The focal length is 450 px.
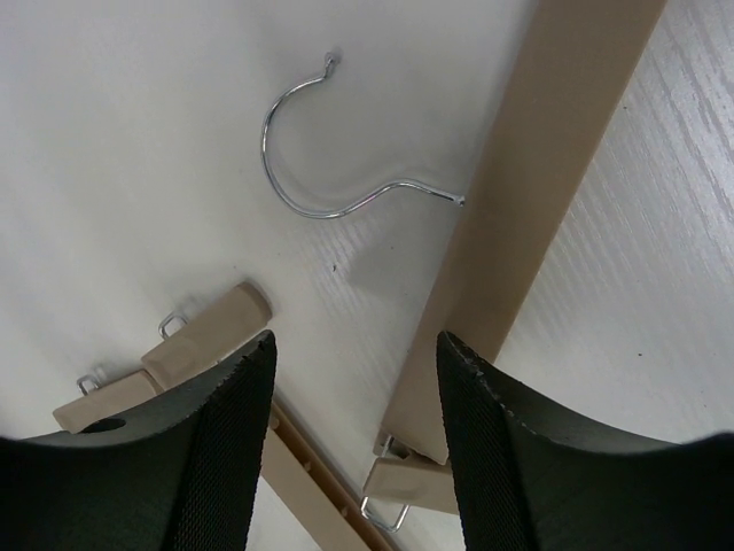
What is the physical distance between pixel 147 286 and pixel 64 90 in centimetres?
9.0

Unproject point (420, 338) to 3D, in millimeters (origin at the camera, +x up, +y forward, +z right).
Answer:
(-21, 158, 19)

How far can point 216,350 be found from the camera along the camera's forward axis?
0.190 metres

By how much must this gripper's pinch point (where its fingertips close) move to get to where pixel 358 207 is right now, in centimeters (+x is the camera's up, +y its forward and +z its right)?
(4.6, 1.1, 0.1)

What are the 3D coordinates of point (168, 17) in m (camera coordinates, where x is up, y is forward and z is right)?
(0.095, 0.162, -0.072)

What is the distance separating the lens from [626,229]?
133 mm

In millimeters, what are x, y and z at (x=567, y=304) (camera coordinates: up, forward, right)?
(-8, 147, 66)

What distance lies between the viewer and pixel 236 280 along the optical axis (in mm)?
190

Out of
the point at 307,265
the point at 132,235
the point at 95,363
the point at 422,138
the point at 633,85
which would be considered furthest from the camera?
the point at 95,363

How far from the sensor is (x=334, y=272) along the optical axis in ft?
0.568

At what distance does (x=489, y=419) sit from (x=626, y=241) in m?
0.081

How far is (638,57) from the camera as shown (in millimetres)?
111

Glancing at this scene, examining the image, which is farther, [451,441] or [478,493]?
[451,441]

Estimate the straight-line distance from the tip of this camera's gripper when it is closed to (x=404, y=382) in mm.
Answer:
30

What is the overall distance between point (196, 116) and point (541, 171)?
5.01 inches

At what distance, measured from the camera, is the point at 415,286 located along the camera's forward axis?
0.163 meters

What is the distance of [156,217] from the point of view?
0.195 metres

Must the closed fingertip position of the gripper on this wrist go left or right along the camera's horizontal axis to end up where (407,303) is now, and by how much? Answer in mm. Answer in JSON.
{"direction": "right", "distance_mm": 19}

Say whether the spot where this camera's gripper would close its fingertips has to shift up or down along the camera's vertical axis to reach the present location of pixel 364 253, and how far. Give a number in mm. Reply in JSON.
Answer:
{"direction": "up", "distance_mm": 30}

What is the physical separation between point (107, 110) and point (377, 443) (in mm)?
180

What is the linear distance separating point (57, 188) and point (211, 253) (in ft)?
0.289

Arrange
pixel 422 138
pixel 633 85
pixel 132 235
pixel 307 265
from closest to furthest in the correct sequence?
pixel 633 85, pixel 422 138, pixel 307 265, pixel 132 235

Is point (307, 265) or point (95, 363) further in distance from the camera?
point (95, 363)

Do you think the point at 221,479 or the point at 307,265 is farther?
the point at 307,265

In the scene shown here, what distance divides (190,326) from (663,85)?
18.3cm

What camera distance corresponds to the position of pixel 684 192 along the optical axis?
125 mm

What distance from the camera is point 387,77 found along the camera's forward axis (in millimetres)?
142
